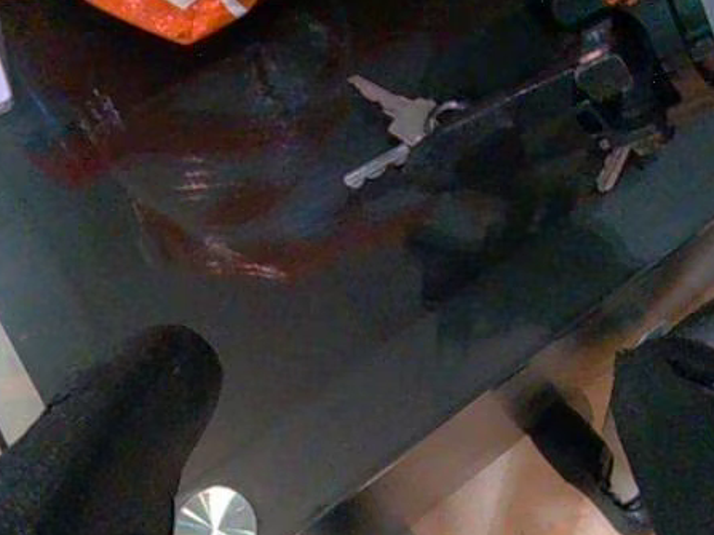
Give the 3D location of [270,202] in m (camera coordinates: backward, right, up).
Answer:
(-0.290, -0.038, 0.028)

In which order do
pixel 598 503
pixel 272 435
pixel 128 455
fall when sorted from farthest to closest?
pixel 598 503 > pixel 272 435 > pixel 128 455

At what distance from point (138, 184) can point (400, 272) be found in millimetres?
127

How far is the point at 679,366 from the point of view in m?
0.087

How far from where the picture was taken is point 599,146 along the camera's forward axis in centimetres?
28.8

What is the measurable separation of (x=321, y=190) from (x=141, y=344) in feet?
0.686

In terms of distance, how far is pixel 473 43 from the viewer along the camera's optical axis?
0.313 metres

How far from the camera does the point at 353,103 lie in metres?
0.306

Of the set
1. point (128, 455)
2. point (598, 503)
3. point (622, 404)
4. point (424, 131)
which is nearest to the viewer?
point (128, 455)

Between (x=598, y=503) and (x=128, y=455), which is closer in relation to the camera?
(x=128, y=455)

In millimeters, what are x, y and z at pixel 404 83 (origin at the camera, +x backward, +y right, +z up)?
(-308, 22, 85)

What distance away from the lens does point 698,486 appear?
0.080 m

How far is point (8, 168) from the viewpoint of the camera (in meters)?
0.308

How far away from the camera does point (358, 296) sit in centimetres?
27.1

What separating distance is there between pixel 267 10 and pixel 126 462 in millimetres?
301

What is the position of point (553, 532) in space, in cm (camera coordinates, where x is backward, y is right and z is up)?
(-72.2, 22.4, -30.2)

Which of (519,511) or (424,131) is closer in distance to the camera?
(424,131)

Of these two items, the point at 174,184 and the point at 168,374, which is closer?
the point at 168,374

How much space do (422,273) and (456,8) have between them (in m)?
0.138

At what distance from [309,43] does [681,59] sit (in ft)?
0.608

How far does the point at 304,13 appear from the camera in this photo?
1.080 feet

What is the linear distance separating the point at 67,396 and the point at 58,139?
271 mm

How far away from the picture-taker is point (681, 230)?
0.891 ft
